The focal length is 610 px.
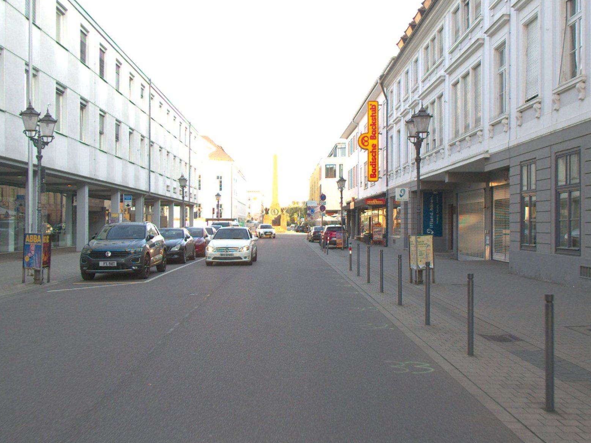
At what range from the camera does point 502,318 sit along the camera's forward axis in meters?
10.2

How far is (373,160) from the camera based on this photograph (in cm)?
4547

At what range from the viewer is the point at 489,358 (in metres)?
7.23

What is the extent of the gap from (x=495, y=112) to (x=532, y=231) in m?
4.89

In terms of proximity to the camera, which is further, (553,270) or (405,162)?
(405,162)

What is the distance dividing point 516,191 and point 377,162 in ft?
88.0

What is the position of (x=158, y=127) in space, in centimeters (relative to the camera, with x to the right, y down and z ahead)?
(-1086, -712, 4878)

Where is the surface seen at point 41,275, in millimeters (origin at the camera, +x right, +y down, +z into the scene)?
(-6660, 1354, 16183)

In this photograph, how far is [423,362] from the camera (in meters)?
6.91

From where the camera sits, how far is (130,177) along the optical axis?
3977cm

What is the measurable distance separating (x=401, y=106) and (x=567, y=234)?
2282 cm

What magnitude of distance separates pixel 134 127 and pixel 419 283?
29.3 metres

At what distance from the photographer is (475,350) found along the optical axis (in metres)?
7.33

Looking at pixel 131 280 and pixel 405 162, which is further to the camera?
pixel 405 162

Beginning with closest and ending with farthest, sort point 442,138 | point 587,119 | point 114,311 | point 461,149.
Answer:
point 114,311 → point 587,119 → point 461,149 → point 442,138

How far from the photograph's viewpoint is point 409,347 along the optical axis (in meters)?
7.76

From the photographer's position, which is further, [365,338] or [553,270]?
[553,270]

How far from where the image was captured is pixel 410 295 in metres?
13.8

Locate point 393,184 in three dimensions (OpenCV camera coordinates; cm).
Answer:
(652, -238, 4084)

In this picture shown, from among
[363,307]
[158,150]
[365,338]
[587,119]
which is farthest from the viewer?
[158,150]

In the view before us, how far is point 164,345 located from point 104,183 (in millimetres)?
28584

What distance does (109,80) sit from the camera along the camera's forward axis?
35011 mm

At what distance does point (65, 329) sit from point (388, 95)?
3640 centimetres
